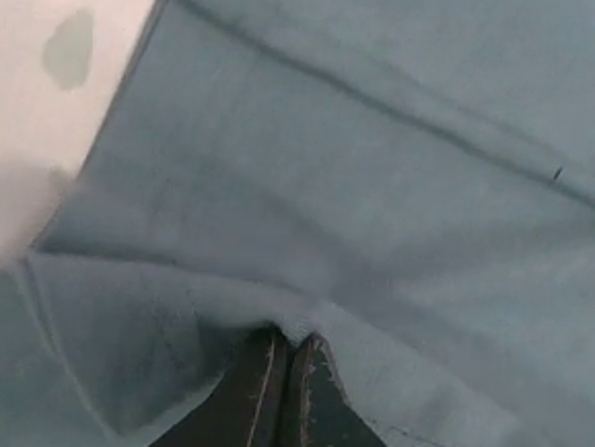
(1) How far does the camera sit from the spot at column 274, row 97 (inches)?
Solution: 7.1 inches.
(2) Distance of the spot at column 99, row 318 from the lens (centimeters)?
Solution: 17.5 centimeters.
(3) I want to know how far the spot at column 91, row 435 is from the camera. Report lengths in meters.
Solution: 0.181 meters.
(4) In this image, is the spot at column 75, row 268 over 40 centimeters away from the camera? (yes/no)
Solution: No.
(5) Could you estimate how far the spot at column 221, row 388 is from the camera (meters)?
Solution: 0.113 meters.
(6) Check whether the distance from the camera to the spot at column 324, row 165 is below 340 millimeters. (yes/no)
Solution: Yes.
